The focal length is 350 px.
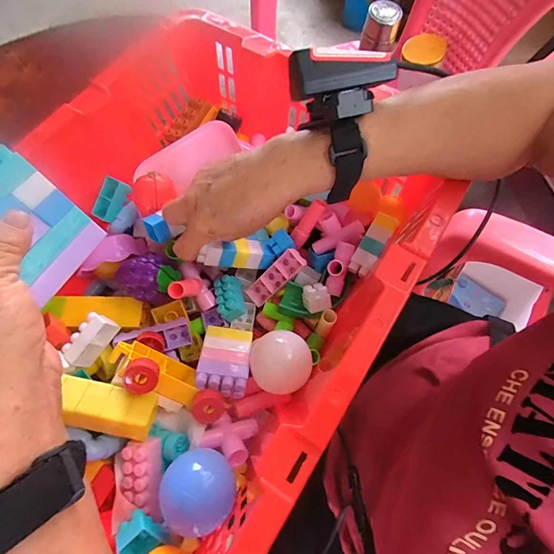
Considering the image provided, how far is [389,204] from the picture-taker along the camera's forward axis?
1.268ft

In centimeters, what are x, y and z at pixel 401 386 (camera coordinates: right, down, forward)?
(13.3, 11.6, 37.5)

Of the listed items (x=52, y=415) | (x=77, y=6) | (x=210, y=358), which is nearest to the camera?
(x=52, y=415)

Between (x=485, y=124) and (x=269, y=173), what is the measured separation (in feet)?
0.51

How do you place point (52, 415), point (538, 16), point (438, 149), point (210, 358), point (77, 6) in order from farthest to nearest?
point (77, 6) > point (538, 16) > point (210, 358) > point (438, 149) > point (52, 415)

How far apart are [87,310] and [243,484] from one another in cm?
22.3

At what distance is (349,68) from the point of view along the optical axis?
0.24 metres

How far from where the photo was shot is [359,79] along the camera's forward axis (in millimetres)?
238

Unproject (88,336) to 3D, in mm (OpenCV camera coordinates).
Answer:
(-176, 56, 328)

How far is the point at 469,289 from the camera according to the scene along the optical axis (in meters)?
0.94

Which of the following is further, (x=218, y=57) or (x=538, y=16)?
(x=538, y=16)

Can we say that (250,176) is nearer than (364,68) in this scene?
No

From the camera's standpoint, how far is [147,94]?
1.268 feet

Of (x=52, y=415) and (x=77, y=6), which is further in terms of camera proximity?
(x=77, y=6)

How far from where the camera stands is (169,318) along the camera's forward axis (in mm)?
371

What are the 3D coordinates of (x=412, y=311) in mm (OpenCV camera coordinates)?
(177, 44, 459)

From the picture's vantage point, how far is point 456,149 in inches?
10.02

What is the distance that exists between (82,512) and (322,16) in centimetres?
168.1

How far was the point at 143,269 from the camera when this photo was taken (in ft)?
1.08

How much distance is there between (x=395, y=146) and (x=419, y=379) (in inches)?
9.43

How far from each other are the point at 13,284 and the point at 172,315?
18.7 centimetres

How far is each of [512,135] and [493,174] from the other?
0.03 metres

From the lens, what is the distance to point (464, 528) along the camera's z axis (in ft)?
0.74
